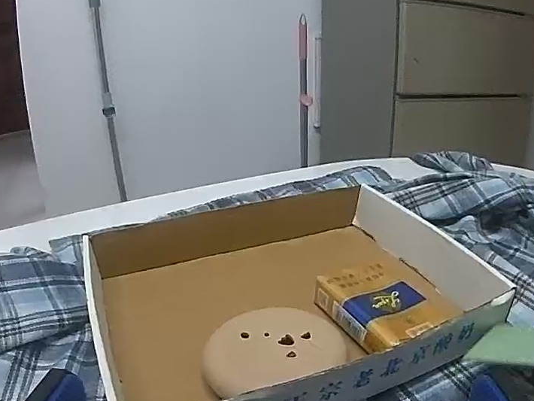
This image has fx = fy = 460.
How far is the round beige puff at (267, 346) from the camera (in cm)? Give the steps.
Real size ≈ 8.0 cm
Endpoints: (202, 365), (336, 327)
Size in pixels = √((336 − 202)² + (365 − 327)²) = 139 px
Depth = focal length × real size / size in pixels = 460 × 8.0 / 139 = 26.5 cm
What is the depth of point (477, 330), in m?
0.255
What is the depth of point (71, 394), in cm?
9.9
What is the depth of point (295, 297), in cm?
32.2
